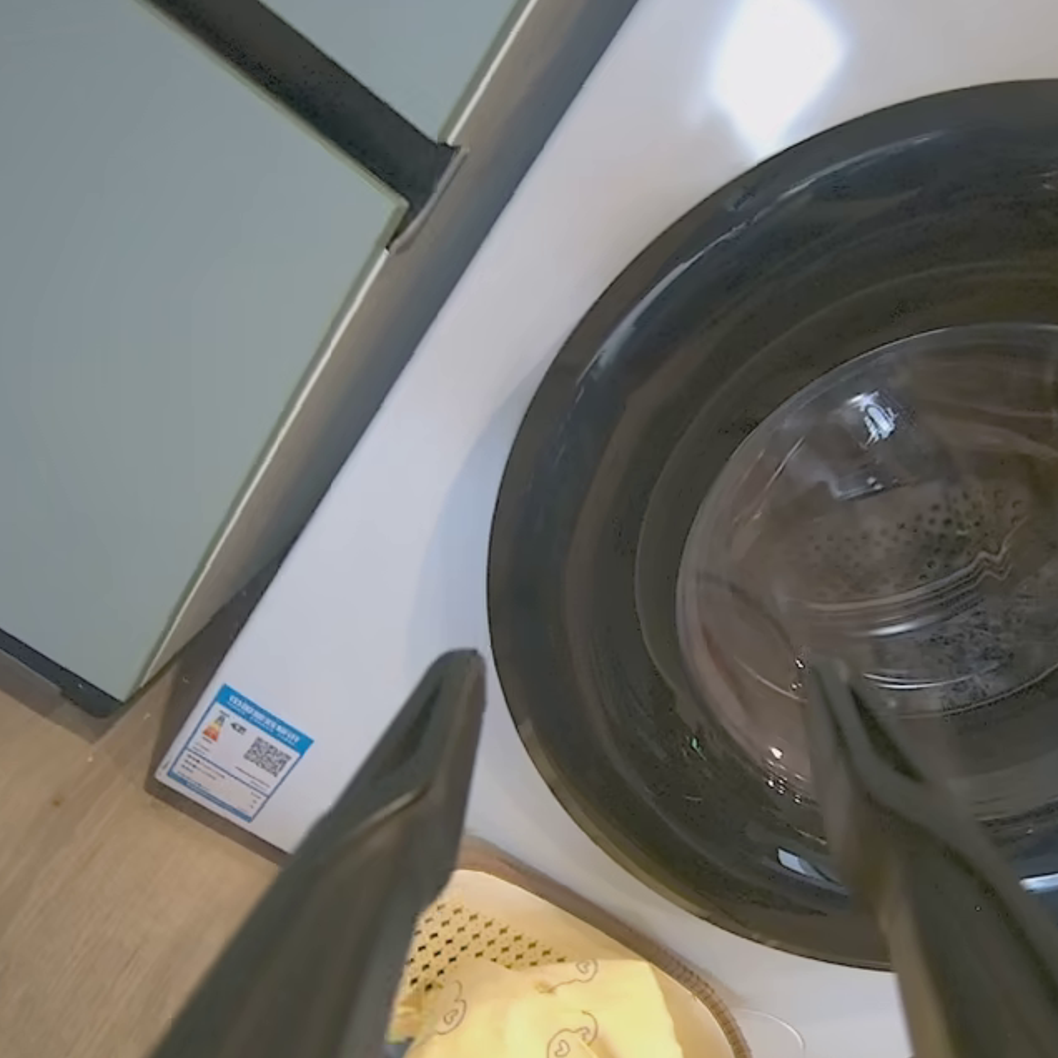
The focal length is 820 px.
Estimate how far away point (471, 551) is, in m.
0.449
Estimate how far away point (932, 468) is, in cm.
41.9
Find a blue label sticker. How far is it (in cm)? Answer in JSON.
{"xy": [240, 751], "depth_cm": 55.2}
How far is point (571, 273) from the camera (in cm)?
37.2
